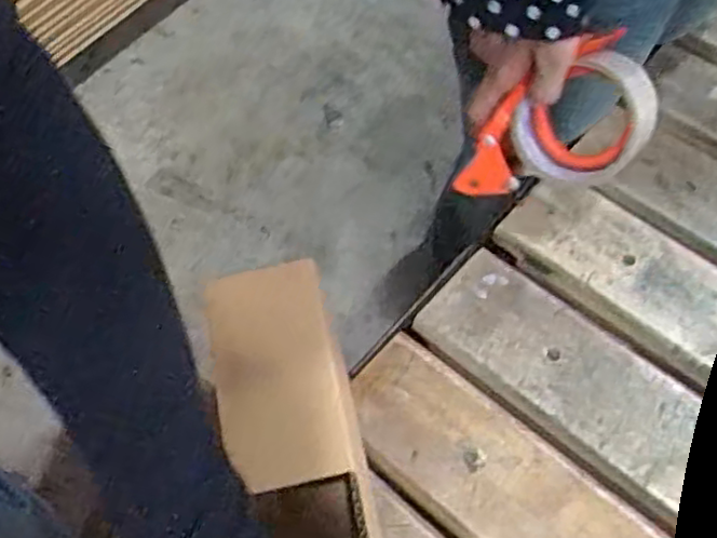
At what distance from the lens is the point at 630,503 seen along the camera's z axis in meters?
0.50

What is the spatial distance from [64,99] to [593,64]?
0.32 metres

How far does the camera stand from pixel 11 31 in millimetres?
286

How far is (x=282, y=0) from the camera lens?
147.4 centimetres

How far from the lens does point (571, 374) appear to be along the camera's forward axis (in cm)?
53.9

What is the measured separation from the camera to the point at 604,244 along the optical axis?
58.3 cm

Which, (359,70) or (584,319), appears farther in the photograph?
(359,70)

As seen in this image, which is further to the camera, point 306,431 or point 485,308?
point 485,308

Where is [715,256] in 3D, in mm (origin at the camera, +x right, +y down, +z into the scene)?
(276, -10, 580)

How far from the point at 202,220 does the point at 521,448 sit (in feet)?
3.06

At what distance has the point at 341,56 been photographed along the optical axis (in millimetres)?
1415

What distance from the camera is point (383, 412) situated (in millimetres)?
537

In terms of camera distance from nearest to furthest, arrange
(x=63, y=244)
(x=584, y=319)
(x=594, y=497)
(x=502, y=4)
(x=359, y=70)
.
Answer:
(x=63, y=244) → (x=502, y=4) → (x=594, y=497) → (x=584, y=319) → (x=359, y=70)

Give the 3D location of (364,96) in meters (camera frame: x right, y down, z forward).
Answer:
(0.011, -0.316, 1.379)

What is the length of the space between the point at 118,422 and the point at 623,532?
33.2cm

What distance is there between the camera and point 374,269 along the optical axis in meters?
1.29

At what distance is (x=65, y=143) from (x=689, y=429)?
1.409 ft

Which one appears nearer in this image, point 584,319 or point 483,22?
point 483,22

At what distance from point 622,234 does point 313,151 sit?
33.51 inches

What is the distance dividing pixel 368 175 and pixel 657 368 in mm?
833

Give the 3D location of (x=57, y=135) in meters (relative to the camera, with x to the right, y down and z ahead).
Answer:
(-0.124, -0.055, 0.310)

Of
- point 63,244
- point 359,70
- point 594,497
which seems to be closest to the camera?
point 63,244

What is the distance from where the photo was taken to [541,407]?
53.0cm
